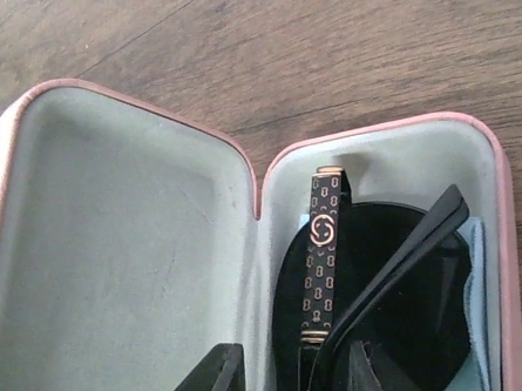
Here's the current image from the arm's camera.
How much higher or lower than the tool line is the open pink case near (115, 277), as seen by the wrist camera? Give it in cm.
up 0.9
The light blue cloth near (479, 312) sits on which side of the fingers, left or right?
right
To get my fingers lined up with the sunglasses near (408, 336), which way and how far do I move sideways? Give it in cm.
right 2.7
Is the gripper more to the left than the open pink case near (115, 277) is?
No.
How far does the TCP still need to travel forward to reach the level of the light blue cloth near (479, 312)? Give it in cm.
0.8
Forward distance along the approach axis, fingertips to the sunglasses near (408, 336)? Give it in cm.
1.4
